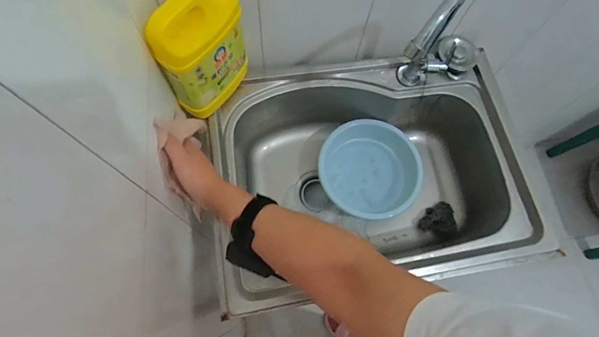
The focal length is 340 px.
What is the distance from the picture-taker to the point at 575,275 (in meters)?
1.339

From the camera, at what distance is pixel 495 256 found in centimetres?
57.2

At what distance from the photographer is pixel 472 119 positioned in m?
0.695

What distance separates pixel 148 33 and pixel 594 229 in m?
1.736

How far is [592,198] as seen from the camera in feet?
4.705

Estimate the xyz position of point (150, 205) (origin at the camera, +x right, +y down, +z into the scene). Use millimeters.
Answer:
(-176, 44, 407)

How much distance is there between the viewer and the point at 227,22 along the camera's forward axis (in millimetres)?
495

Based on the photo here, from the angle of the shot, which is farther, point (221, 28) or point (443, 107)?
point (443, 107)

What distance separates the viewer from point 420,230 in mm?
772

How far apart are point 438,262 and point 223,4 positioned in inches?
20.83

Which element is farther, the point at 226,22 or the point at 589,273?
the point at 589,273

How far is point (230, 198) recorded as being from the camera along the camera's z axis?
45.0 centimetres

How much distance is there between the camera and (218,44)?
0.501 meters

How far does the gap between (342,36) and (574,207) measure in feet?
4.533

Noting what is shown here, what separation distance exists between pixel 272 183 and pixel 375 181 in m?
0.235

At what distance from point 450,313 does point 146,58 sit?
1.466 ft

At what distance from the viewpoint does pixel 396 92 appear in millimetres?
697

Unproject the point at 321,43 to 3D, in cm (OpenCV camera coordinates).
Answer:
(4.6, -25.8, 70.0)

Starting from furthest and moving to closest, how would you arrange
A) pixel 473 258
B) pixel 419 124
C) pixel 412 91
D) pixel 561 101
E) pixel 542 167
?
pixel 542 167, pixel 561 101, pixel 419 124, pixel 412 91, pixel 473 258

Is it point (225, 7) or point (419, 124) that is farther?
point (419, 124)

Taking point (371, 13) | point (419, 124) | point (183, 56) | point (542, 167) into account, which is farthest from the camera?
point (542, 167)

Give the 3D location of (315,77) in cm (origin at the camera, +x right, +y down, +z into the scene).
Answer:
(3.3, -18.6, 69.0)

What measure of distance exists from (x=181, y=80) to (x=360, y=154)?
0.439m
